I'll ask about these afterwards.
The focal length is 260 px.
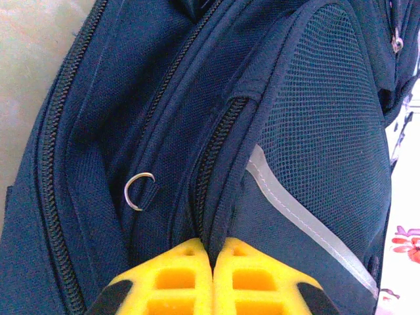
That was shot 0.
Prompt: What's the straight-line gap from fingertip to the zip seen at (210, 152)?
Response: about 3.2cm

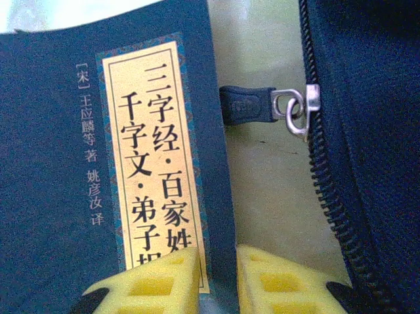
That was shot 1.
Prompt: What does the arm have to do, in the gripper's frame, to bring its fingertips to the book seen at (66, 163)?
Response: left: 6.0cm, up: 2.7cm and forward: 2.2cm

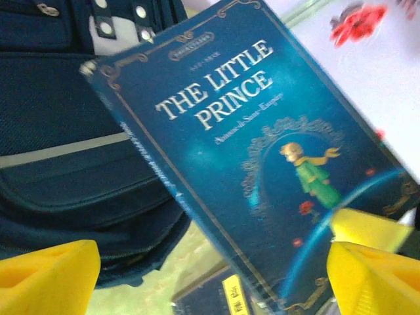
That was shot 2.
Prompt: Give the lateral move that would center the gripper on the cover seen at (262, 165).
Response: right: 3.3cm

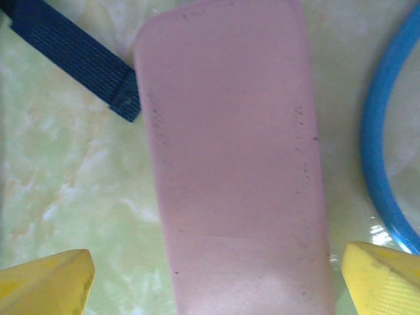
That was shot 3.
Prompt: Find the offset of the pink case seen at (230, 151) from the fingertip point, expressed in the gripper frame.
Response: right: 0.5cm, up: 3.3cm and forward: 2.2cm

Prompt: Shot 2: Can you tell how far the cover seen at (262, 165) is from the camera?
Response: about 17.5cm

